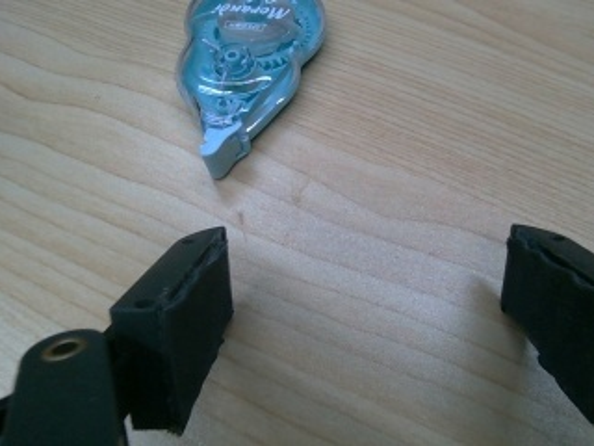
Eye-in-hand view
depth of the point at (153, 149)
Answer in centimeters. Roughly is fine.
About 14 centimeters.
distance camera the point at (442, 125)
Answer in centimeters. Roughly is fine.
About 13 centimeters.
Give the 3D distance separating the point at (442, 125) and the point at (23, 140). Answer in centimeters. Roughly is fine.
About 14 centimeters.
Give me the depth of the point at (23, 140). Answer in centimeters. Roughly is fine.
About 14 centimeters.
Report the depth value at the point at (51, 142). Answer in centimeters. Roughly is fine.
About 14 centimeters.
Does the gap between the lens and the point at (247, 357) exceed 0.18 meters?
Nope.
